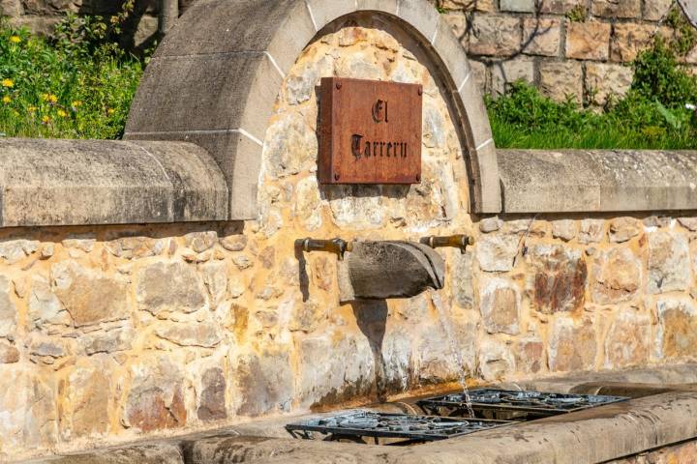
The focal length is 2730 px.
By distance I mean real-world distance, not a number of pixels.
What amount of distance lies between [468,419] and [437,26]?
2162 millimetres

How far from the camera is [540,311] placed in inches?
527

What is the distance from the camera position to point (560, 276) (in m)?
13.6

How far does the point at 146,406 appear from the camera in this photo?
9891 millimetres

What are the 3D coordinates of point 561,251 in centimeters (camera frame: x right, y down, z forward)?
(106, 10, 1361)

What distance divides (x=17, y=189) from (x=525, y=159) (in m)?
4.98

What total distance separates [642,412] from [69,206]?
8.22 ft

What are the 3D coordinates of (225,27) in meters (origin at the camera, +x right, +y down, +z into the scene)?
(-0.50, -0.83, 11.08)

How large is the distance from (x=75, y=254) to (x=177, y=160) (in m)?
0.88

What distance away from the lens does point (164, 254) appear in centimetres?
1002

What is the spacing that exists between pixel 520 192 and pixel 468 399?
1.72 meters

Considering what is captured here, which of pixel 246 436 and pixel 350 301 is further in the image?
pixel 350 301

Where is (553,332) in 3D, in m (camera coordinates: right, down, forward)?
(1.01, 0.50, 13.52)

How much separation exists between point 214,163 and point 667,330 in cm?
482

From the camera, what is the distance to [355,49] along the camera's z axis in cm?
1181

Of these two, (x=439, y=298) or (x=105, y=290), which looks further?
(x=439, y=298)

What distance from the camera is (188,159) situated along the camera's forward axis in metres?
10.3

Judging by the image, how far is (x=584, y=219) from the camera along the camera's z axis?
45.3 ft

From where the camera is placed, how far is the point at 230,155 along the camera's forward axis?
10407 mm

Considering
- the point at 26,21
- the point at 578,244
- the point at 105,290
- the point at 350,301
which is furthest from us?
the point at 26,21

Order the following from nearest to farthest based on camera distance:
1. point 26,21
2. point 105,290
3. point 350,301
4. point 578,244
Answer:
point 105,290, point 350,301, point 578,244, point 26,21

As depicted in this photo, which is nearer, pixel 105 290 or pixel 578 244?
pixel 105 290

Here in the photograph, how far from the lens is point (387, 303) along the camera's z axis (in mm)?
12003
